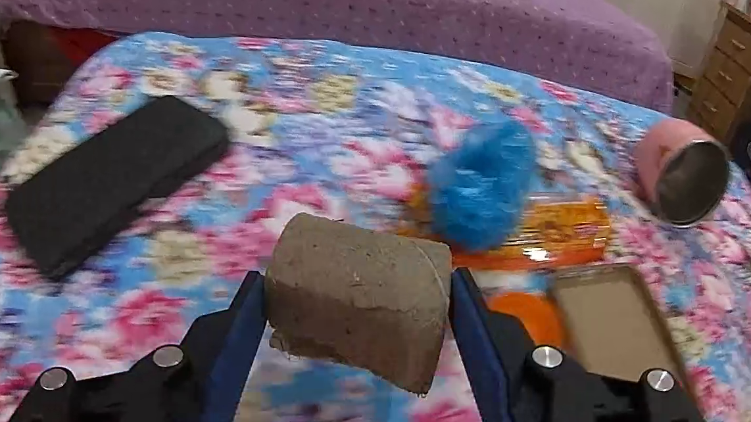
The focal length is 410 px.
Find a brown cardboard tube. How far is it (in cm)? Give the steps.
Position in the image: (359, 286)
Edges: (265, 275), (448, 324)
Apparent size = √((448 − 265)² + (324 − 275)²) = 189 px
Physical size ≈ 5.4 cm
Distance from the camera = focal length × physical size ÷ apparent size = 410 × 5.4 ÷ 189 = 11.7 cm
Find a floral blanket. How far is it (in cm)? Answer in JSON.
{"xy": [126, 321], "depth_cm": 15.8}
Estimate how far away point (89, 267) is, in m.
0.174
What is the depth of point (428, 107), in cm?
31.5
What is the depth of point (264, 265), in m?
0.195
